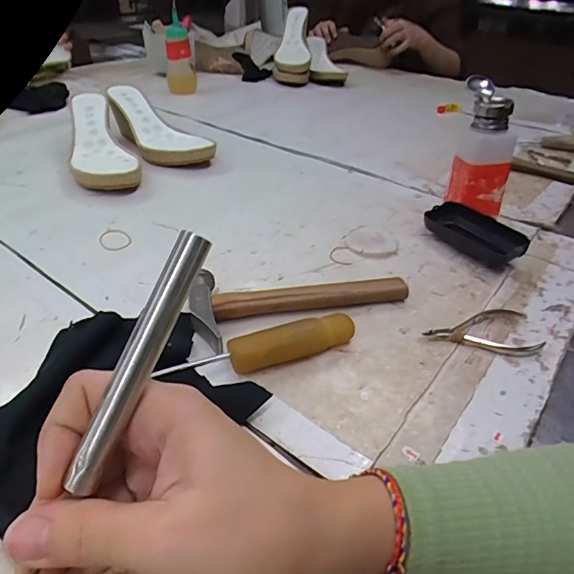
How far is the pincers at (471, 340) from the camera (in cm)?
38.3
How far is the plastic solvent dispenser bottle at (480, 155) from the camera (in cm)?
52.4
